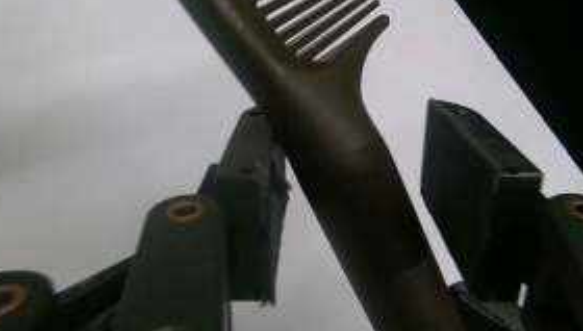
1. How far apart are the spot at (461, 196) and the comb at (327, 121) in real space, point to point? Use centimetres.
Close to 3.1 cm.
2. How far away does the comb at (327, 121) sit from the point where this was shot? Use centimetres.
The camera is 8.3 cm from the comb at (327, 121).
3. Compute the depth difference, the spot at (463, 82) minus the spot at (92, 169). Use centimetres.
By about 14.7 cm.
